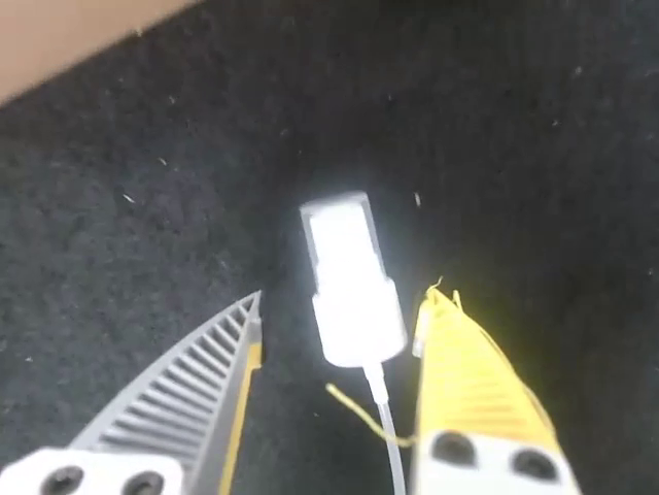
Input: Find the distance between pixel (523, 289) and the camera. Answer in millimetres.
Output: Approx. 145 mm
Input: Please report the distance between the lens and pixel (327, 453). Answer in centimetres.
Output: Approx. 15.3 cm
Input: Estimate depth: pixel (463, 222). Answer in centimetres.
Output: Approx. 14.1 cm
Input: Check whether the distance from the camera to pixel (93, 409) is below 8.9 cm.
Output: No
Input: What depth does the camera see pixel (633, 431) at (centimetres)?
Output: Approx. 15.4 cm
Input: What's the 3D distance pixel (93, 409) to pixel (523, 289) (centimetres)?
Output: Approx. 14.0 cm
